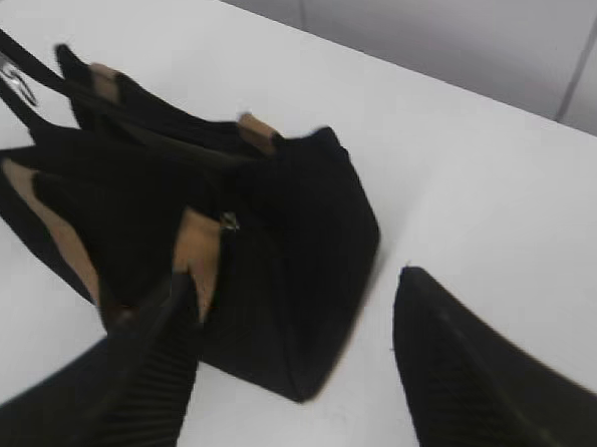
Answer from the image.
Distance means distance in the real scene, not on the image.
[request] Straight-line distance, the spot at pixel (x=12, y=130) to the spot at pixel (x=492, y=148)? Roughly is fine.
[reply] 22 inches
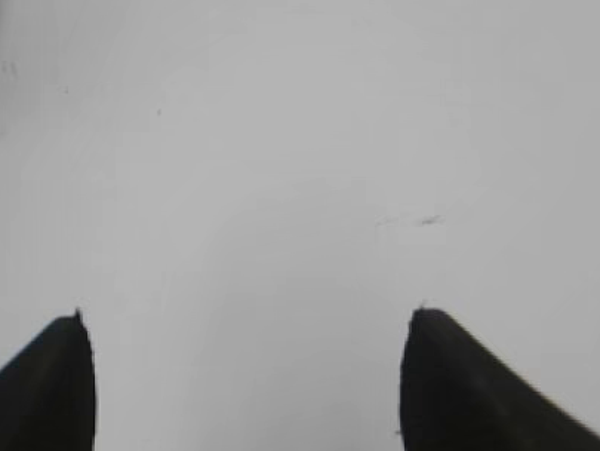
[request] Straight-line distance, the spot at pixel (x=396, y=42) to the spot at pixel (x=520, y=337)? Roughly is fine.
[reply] 8 inches
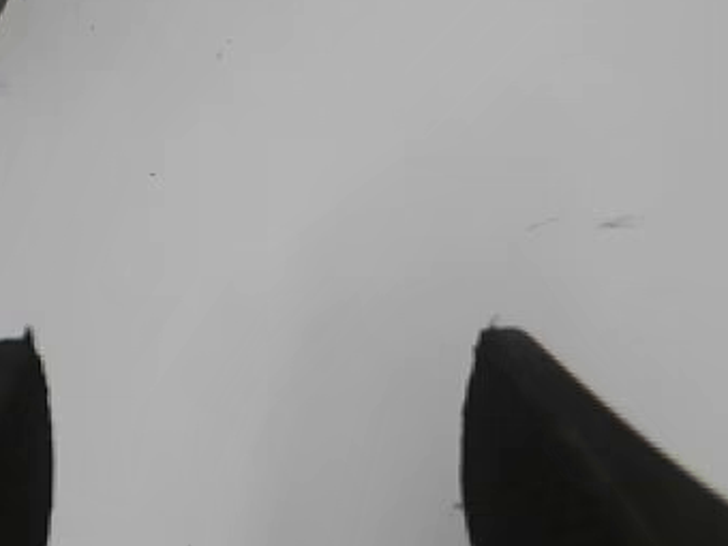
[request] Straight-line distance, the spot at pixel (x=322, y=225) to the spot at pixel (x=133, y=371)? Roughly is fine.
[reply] 4 inches
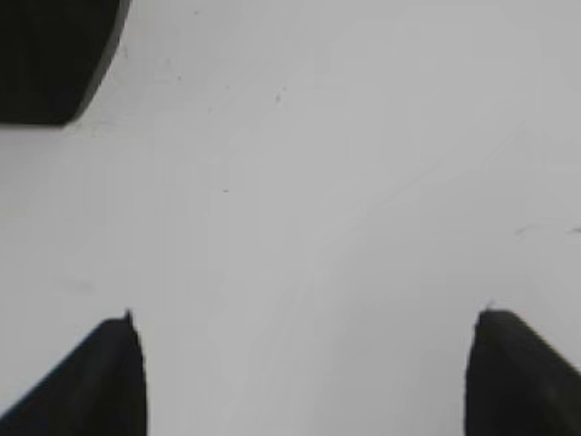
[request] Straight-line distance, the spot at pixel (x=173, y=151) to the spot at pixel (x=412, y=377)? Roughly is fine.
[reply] 7 inches
